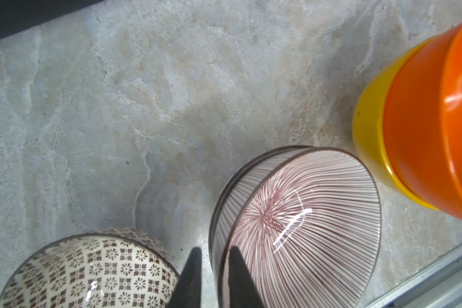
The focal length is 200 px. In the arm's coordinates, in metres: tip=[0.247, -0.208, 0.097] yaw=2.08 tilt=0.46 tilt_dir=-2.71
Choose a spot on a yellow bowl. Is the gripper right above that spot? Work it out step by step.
Yellow bowl: at (371, 134)
Where the gripper would land: (213, 251)
Offset right in the image ~ 0.111 m
Offset up in the image ~ 0.057 m
Image right, in the arm's axes = (cos(yaw), sin(yaw)) = (cos(2.08), sin(2.08)) = (-0.487, 0.873)
Image up, in the arm's axes = (-sin(yaw), cos(yaw)) = (-0.873, -0.487)
Move = offset right * image right + offset up * image up = 0.111 * (-0.487, 0.873) + 0.057 * (-0.873, -0.487) = (-0.104, 0.069) m
New position = tip + move = (0.247, -0.208) + (-0.104, 0.069) = (0.143, -0.139) m
Distance to move = sqrt((-0.104)**2 + 0.069**2) = 0.125 m
Lined up (within 0.02 m)? 0.125 >= 0.02, so no
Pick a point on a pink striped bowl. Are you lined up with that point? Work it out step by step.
Pink striped bowl: at (298, 231)
Where the gripper would land: (213, 251)
Offset right in the image ~ 0.062 m
Offset up in the image ~ -0.007 m, after correcting for the viewing angle (in raw pixels, the point is above the landing spot)
Image right, in the arm's axes = (cos(yaw), sin(yaw)) = (cos(2.08), sin(2.08)) = (-0.487, 0.873)
Image up, in the arm's axes = (-sin(yaw), cos(yaw)) = (-0.873, -0.487)
Move = offset right * image right + offset up * image up = 0.062 * (-0.487, 0.873) + (-0.007) * (-0.873, -0.487) = (-0.024, 0.058) m
New position = tip + move = (0.247, -0.208) + (-0.024, 0.058) = (0.223, -0.150) m
Distance to move = sqrt((-0.024)**2 + 0.058**2) = 0.063 m
Lined up (within 0.02 m)? 0.063 >= 0.02, so no
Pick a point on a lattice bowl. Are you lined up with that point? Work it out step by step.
Lattice bowl: at (91, 277)
Where the gripper would land: (213, 251)
Offset right in the image ~ -0.101 m
Offset up in the image ~ -0.055 m
Image right, in the arm's axes = (cos(yaw), sin(yaw)) = (cos(2.08), sin(2.08)) = (-0.487, 0.873)
Image up, in the arm's axes = (-sin(yaw), cos(yaw)) = (-0.873, -0.487)
Move = offset right * image right + offset up * image up = -0.101 * (-0.487, 0.873) + (-0.055) * (-0.873, -0.487) = (0.097, -0.061) m
New position = tip + move = (0.247, -0.208) + (0.097, -0.061) = (0.344, -0.269) m
Distance to move = sqrt(0.097**2 + (-0.061)**2) = 0.115 m
Lined up (within 0.02 m)? 0.115 >= 0.02, so no
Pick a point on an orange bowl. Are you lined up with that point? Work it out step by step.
Orange bowl: at (441, 116)
Where the gripper would land: (213, 251)
Offset right in the image ~ 0.110 m
Offset up in the image ~ 0.063 m
Image right, in the arm's axes = (cos(yaw), sin(yaw)) = (cos(2.08), sin(2.08)) = (-0.487, 0.873)
Image up, in the arm's axes = (-sin(yaw), cos(yaw)) = (-0.873, -0.487)
Move = offset right * image right + offset up * image up = 0.110 * (-0.487, 0.873) + 0.063 * (-0.873, -0.487) = (-0.109, 0.065) m
New position = tip + move = (0.247, -0.208) + (-0.109, 0.065) = (0.138, -0.143) m
Distance to move = sqrt((-0.109)**2 + 0.065**2) = 0.127 m
Lined up (within 0.02 m)? 0.127 >= 0.02, so no
